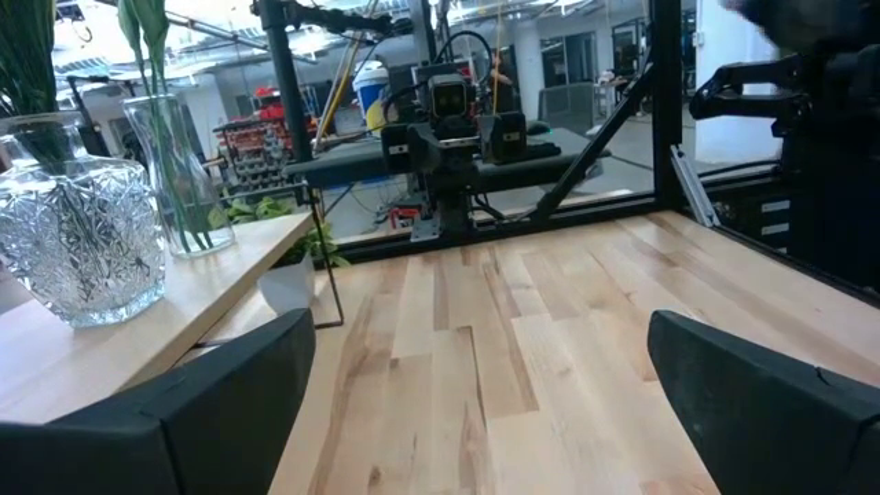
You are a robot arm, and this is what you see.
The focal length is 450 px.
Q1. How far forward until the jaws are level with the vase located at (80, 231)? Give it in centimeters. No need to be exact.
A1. 15 centimeters

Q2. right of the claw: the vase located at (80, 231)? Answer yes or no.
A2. no

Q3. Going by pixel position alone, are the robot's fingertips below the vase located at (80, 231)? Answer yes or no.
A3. yes

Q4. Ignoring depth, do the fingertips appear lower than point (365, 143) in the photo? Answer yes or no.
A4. yes

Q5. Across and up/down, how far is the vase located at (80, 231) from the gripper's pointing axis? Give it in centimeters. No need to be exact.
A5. 22 centimeters to the left / 2 centimeters down

